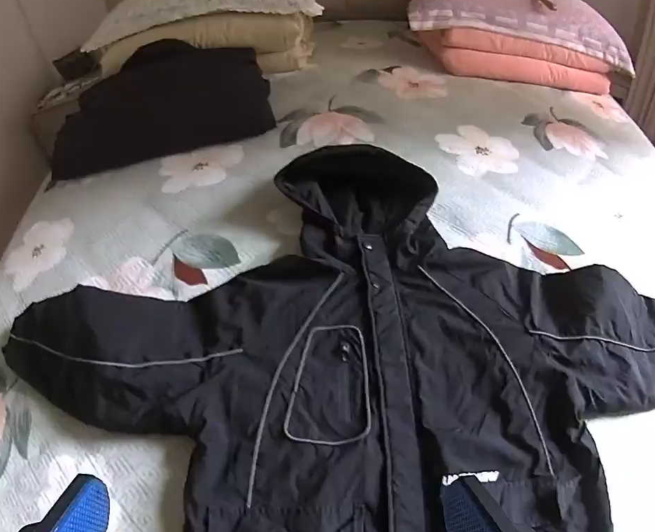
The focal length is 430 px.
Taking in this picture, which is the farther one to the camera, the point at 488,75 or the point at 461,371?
the point at 488,75

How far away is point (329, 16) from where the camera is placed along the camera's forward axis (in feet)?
5.090

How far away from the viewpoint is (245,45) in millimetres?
1141

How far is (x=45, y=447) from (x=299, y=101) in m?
0.989

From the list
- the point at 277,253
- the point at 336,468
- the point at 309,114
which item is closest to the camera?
the point at 336,468

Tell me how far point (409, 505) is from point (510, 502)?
12.9 centimetres

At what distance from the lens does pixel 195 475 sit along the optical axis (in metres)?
0.455

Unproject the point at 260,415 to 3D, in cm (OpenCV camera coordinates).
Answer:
(-8.4, 18.9, 52.1)

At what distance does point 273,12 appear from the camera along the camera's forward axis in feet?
3.575

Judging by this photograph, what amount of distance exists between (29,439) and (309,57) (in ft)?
4.298

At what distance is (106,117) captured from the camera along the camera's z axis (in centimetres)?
93.9

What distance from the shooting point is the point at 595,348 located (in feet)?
1.774

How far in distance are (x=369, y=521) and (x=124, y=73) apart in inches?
47.22

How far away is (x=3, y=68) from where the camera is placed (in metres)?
1.445

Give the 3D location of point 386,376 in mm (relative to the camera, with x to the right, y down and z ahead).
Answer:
(79, 143, 551)

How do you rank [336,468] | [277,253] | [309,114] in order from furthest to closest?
[309,114], [277,253], [336,468]

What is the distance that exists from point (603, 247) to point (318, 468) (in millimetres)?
680

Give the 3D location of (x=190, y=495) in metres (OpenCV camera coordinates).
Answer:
(-0.160, 0.267, 0.438)

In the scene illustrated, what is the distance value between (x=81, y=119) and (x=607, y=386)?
4.067 feet

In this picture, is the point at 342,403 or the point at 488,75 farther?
the point at 488,75

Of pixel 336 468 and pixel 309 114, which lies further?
pixel 309 114

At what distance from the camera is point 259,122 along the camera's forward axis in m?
0.981

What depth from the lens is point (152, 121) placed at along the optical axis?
37.21 inches
